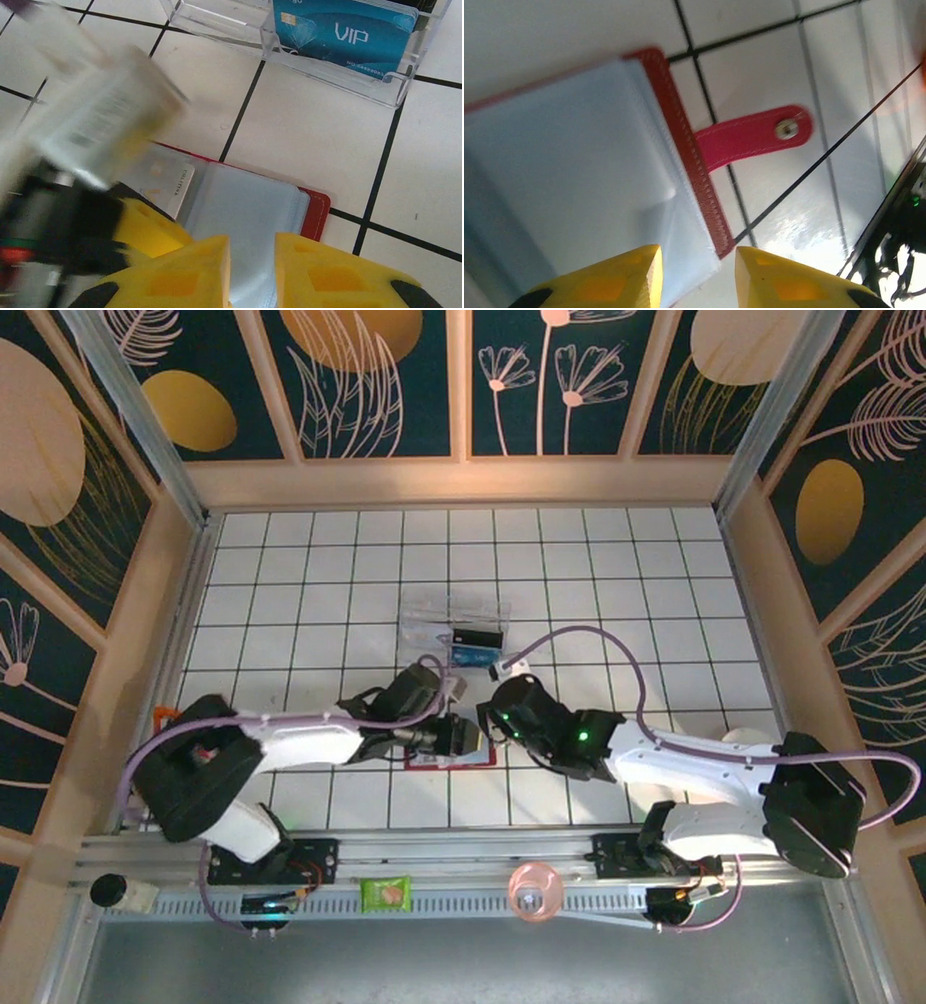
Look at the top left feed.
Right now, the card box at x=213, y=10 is 22.1 cm from the gripper tips.
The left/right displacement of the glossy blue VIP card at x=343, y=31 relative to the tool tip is 5.7 cm right.
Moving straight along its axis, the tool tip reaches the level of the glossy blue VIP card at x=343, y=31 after 12.8 cm.
